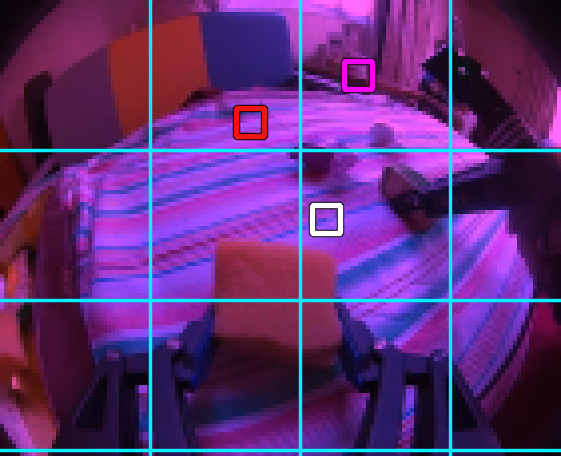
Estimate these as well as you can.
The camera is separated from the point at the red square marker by 11.8 inches.
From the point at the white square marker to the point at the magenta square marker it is 38.0 inches.
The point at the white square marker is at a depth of 6.7 inches.
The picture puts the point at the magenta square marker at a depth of 27.4 inches.
